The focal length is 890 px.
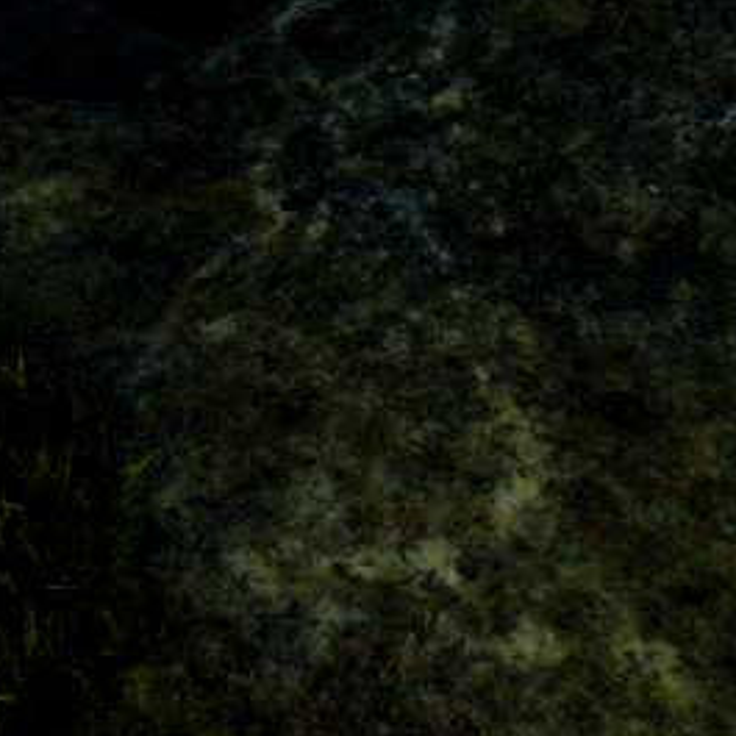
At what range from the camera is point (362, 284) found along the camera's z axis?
3489 mm

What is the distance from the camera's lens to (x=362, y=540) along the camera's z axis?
109 inches

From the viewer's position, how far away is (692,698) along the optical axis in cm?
257

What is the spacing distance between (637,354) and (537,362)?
0.34m

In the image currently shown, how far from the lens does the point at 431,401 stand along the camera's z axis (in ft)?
10.3

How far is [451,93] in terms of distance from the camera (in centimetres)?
400

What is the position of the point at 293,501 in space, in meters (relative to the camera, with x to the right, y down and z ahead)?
(-0.25, 0.42, 2.85)

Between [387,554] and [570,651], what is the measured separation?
556 millimetres

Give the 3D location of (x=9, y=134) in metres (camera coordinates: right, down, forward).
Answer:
(-1.71, -1.12, 3.98)

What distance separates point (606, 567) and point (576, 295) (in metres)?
1.11

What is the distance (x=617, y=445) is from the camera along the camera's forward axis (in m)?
3.07

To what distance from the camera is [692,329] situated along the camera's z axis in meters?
3.40

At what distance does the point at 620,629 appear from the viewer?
2.67 m

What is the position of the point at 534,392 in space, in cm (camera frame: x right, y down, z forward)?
(54, 8, 319)

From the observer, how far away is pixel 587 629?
265 cm

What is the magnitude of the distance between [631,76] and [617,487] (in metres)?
1.90

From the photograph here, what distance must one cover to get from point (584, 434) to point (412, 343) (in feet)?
2.16
